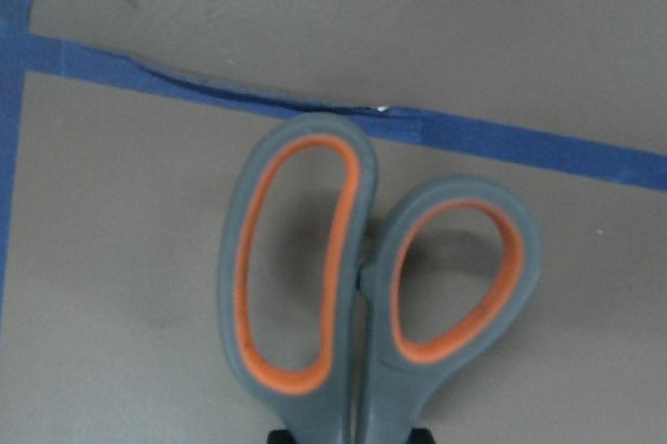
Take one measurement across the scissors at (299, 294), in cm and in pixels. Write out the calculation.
Physical span ≈ 7.2 cm
Edge pixels: (222, 246), (442, 383)
Span in pixels = sqrt((442 - 222)^2 + (383 - 246)^2) = 259 px
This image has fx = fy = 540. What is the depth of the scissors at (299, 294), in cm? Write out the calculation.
Distance from the camera = focal length * physical span / span in pixels = 540 * 7.2 / 259 = 15.0 cm
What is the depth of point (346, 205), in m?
0.147
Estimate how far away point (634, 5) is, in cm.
14.8
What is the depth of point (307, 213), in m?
0.160
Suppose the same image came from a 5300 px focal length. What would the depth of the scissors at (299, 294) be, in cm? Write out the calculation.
Distance from the camera = focal length * physical span / span in pixels = 5300 * 7.2 / 259 = 147.3 cm
